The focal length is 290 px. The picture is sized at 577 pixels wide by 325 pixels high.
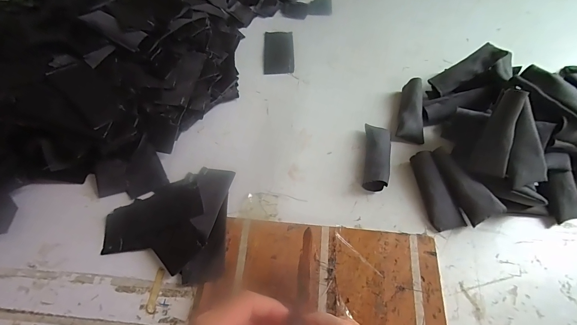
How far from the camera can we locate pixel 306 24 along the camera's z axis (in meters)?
0.61

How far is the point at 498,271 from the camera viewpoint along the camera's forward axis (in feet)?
1.16

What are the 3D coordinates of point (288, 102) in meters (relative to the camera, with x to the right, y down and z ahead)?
(0.000, -0.103, 0.501)

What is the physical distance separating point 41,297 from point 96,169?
0.17 m

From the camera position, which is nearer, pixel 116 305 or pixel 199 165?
pixel 116 305

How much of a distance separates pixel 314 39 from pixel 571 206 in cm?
47.8

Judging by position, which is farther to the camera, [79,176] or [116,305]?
[79,176]

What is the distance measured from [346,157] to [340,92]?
131mm

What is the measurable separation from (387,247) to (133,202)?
349 mm

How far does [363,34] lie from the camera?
585 mm

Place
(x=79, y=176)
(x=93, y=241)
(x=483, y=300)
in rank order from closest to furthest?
(x=483, y=300)
(x=93, y=241)
(x=79, y=176)

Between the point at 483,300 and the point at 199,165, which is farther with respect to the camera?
the point at 199,165

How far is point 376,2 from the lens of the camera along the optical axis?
2.110 feet

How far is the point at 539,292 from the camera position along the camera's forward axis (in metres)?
0.34

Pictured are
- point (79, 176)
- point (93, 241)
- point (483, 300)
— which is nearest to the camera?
point (483, 300)

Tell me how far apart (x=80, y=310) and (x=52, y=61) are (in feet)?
1.16

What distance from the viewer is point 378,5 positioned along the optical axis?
63.9 centimetres

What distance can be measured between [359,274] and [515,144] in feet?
0.80

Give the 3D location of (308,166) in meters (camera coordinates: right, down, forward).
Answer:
(0.030, 0.005, 0.432)

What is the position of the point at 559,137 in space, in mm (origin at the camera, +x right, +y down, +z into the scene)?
(334, -30, 360)

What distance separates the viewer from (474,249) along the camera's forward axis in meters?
0.36

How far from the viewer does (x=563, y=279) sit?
0.35 m

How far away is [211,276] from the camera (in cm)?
35.1
